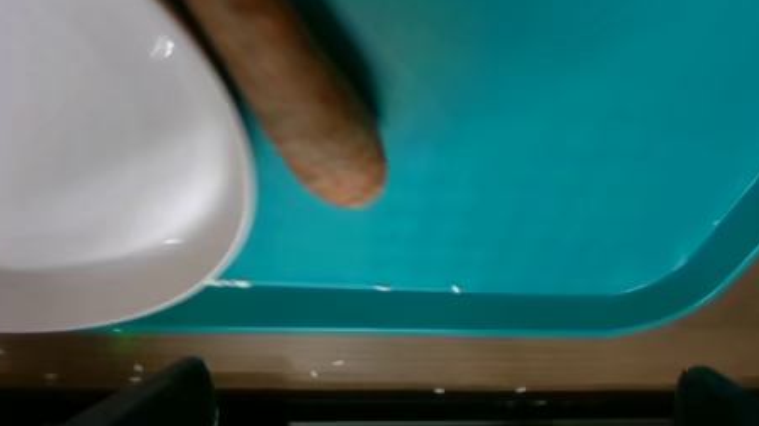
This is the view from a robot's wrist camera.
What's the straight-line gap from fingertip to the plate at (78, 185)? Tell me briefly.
About 15.2 centimeters from the plate at (78, 185).
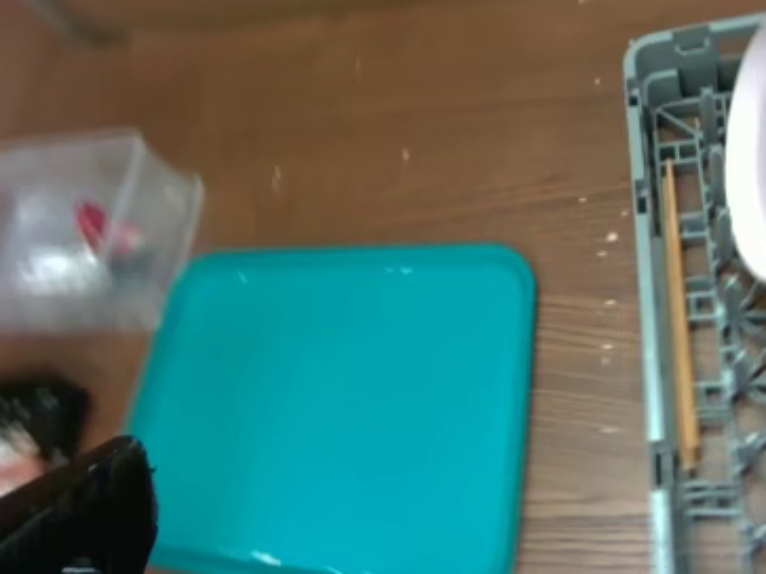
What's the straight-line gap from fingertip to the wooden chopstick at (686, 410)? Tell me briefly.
About 44.3 centimeters from the wooden chopstick at (686, 410).
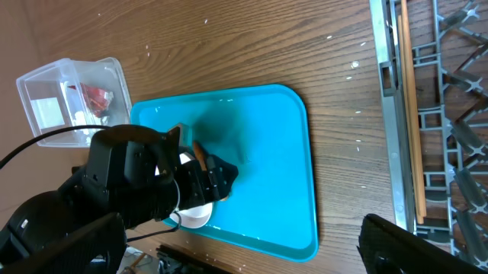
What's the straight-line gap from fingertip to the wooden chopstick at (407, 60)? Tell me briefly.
About 26.1 centimeters from the wooden chopstick at (407, 60).
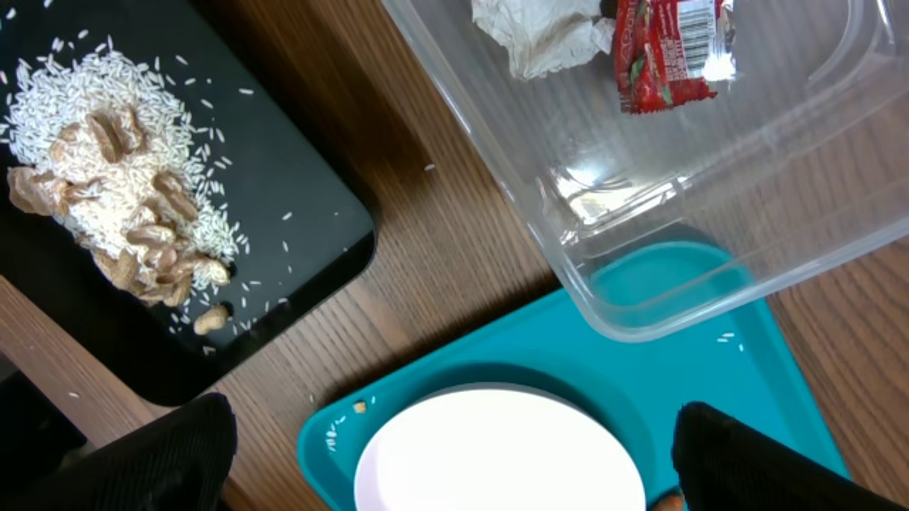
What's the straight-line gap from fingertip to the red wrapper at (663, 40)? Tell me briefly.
About 18.3 centimeters from the red wrapper at (663, 40).
